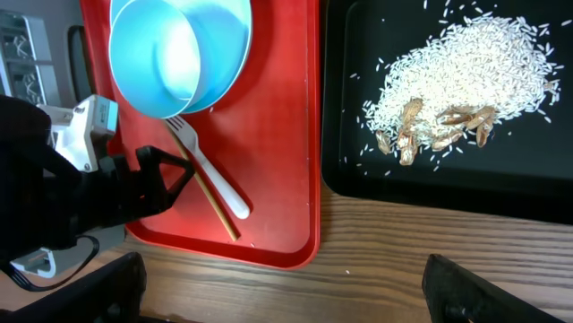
Work out how far pixel (64, 105) is from the camera's viewpoint. No need to be exact. Tell me briefly.
=> Roughly 0.36 meters from the viewpoint.
How far does the blue bowl @ (170, 54) lie from the point of view of this shot? No need to be exact. Tell me briefly.
=> Depth: 0.34 meters.
How far into the scene is pixel (106, 229), counting from the camera? No need to be exact. Tell me briefly.
=> Depth: 0.42 meters.
What's the depth to the black tray @ (359, 194)? No need to be exact. Tell me briefly.
=> 0.28 meters or so.
Does pixel (313, 74) fall at a range of less than 0.1 meters from the camera? (Y/N)
=> N
Hey, which is nearer the camera, pixel (383, 295) or pixel (168, 268)? Tell me briefly.
=> The nearer one is pixel (383, 295).
Any idea how far pixel (388, 151) is from the blue bowl @ (170, 54)? No need to be exact. Tell me briefly.
=> It comes to 0.27 meters.
Range to pixel (190, 129)? No need to be exact. Tell me briefly.
=> Looks like 0.35 meters.
